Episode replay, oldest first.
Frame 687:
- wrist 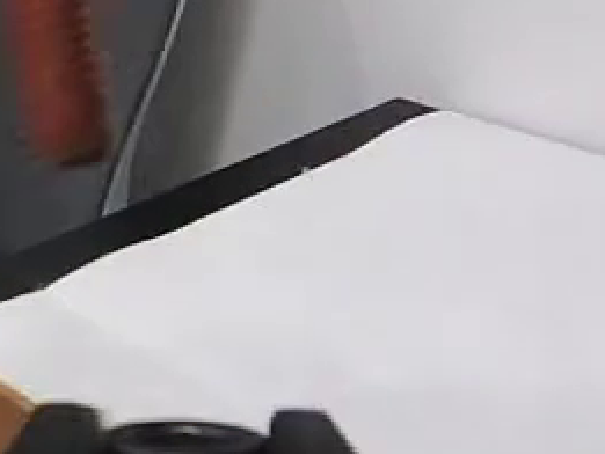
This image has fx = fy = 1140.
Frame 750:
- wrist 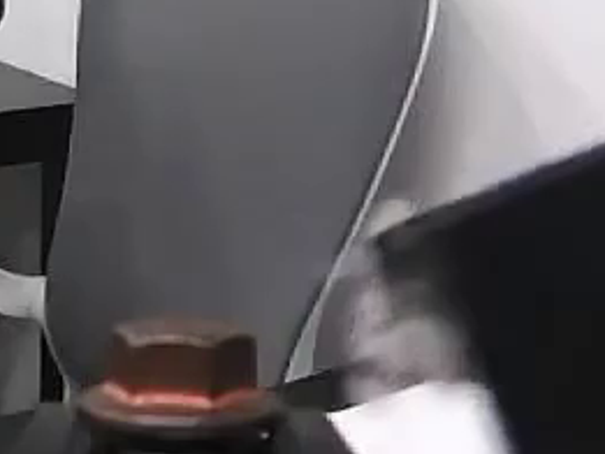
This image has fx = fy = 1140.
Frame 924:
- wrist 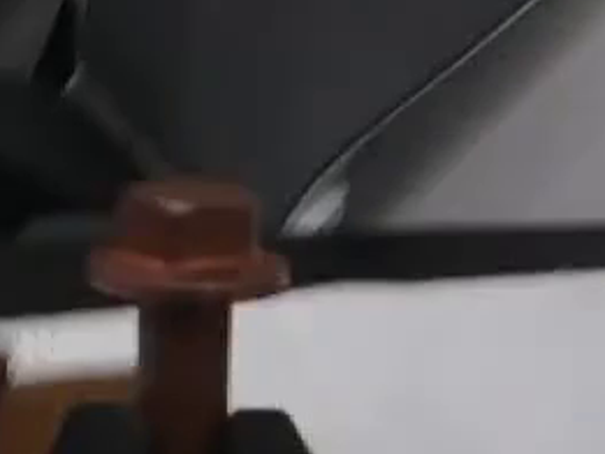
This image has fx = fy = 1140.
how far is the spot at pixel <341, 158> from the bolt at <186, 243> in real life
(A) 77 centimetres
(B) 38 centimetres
(A) 77 centimetres
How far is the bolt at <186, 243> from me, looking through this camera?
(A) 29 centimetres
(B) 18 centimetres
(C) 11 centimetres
(C) 11 centimetres
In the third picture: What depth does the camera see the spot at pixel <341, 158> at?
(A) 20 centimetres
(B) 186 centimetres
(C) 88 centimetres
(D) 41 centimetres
(C) 88 centimetres
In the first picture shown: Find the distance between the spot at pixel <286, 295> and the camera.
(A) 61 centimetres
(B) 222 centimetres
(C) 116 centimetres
(A) 61 centimetres
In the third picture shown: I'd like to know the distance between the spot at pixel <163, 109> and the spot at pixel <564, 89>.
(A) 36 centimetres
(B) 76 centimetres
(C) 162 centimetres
(A) 36 centimetres
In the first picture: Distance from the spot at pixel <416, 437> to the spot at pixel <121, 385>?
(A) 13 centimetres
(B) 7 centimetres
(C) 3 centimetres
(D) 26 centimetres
(A) 13 centimetres
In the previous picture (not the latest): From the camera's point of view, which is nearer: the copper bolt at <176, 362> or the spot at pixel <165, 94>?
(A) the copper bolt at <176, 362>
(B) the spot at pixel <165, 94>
(A) the copper bolt at <176, 362>
